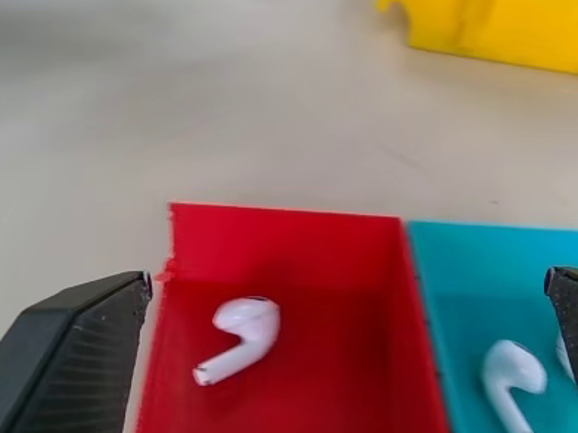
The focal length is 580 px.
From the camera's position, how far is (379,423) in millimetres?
163

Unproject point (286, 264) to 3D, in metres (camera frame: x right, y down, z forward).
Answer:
(-0.001, 0.016, 0.193)

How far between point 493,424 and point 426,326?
0.045 metres

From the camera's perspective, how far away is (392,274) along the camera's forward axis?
185mm

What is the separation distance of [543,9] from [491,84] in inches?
2.12

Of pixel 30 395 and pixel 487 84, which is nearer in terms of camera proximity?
pixel 30 395

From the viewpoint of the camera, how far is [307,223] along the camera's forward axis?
182mm

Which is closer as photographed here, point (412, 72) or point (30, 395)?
point (30, 395)

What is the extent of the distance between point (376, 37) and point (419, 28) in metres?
0.028

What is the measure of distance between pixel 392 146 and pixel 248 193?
0.079m

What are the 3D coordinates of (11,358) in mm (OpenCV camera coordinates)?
(-32, 16, 67)

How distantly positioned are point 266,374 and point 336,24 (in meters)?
0.271

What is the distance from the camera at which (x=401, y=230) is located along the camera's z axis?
179 millimetres

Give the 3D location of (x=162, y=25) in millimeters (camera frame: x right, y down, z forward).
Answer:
(-73, -111, 350)

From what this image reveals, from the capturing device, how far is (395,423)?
0.163m

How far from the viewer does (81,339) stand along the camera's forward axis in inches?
2.90

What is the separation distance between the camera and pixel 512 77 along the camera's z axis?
0.348 metres

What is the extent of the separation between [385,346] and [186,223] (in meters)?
0.074

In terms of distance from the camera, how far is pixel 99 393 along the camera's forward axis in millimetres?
77

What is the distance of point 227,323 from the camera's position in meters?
0.173
